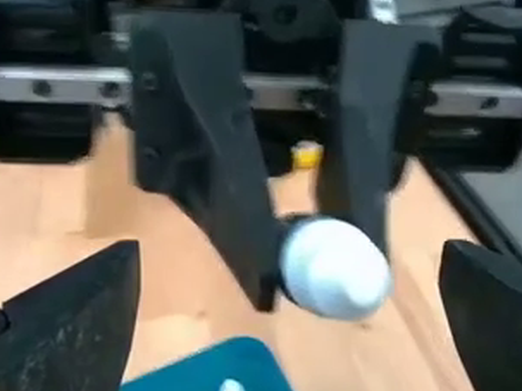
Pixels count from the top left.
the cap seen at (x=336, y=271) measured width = 0.022 metres
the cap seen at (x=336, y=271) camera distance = 0.099 metres
